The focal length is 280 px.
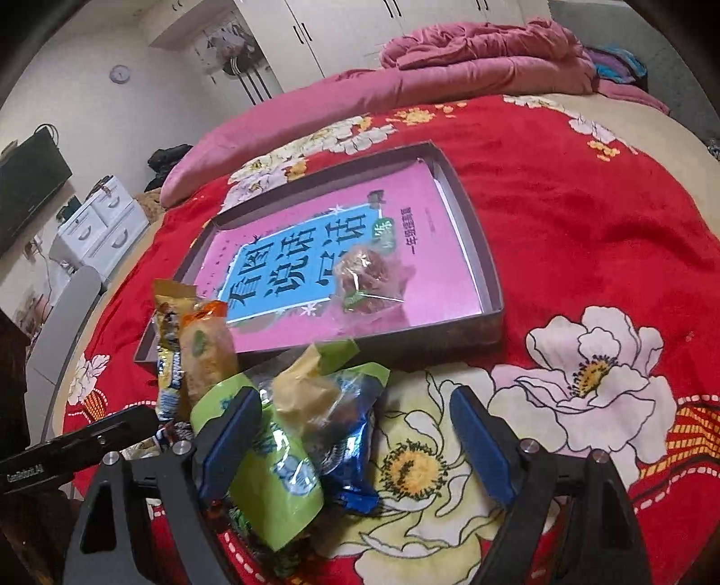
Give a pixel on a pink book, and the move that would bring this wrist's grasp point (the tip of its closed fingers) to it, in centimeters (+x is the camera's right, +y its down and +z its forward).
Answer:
(314, 251), offset (-3.8, -9.3, 10.9)

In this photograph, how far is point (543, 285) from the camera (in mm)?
140

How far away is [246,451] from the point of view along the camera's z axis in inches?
3.51

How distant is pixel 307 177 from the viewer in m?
0.29

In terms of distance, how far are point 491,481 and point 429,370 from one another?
7.6cm

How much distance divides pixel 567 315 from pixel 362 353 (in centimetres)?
11.5

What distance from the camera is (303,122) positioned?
0.51 metres

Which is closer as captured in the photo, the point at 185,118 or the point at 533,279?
the point at 533,279

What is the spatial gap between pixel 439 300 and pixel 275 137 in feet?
1.93

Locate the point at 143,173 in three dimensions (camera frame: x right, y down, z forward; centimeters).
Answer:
(-174.4, -116.0, 152.0)

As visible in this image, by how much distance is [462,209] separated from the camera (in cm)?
18.3

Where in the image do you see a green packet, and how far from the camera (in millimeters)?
[274,472], 93 millimeters

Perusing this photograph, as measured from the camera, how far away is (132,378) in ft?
0.74

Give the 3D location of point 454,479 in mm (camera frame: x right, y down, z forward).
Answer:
(42, 71, 99)

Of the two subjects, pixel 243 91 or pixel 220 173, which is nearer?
pixel 220 173

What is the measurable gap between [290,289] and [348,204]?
0.380ft

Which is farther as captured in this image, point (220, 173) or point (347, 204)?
point (220, 173)

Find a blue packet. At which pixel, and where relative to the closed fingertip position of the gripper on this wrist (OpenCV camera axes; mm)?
(355, 432), offset (-2, 17, -10)

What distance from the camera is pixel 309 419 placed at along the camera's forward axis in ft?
0.35

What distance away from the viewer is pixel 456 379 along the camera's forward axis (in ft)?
0.43
